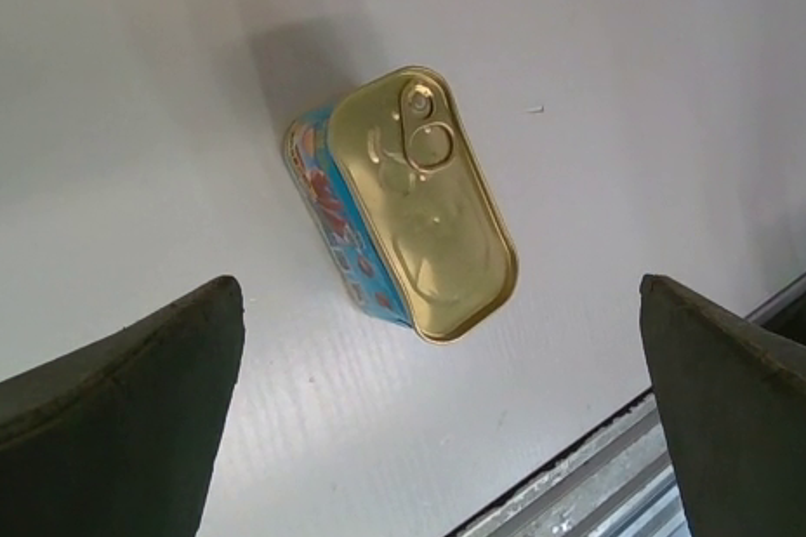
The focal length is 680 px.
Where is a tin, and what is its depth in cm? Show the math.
Position in the image: (384, 169)
Edges: (352, 95), (466, 331)
Size in the image = √((466 - 352)² + (331 - 95)²) = 262 px
Physical size ≈ 9.9 cm
Depth = focal length × physical size / size in the image = 680 × 9.9 / 262 = 25.7 cm
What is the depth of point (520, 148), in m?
0.341
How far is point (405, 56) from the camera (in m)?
0.303
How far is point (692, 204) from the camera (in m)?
0.423
